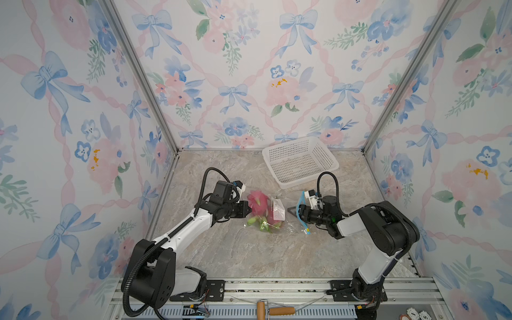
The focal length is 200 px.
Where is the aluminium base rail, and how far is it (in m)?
(307, 298), 0.743 m
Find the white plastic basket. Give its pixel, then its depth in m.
(296, 163), 1.156 m
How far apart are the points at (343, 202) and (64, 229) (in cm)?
106.1
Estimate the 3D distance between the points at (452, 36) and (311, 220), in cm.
84.6
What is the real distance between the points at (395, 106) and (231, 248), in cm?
104.3
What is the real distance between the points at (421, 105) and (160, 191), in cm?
131.1
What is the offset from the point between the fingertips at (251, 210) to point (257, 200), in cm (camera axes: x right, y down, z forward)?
2.7, -3.9, 2.2
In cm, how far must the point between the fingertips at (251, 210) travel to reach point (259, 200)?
5.9
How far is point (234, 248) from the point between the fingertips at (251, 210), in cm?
18.0
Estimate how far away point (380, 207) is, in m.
0.585
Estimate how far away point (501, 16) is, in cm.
56.4
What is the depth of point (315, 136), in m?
1.172
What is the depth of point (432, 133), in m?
0.790
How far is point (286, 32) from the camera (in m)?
0.794
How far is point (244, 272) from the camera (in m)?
0.801
